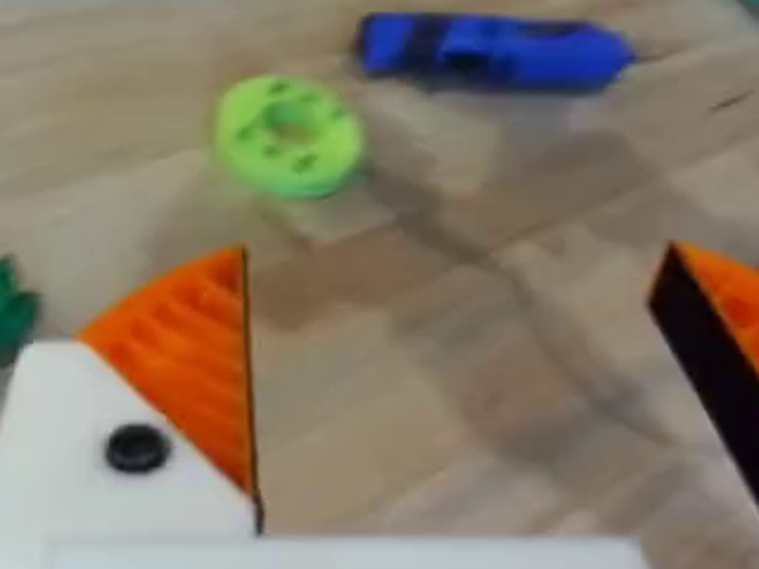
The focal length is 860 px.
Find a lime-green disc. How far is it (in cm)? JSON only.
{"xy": [290, 138], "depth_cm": 52.9}
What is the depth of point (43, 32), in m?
0.544
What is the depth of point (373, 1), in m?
0.649
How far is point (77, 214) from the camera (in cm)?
46.2
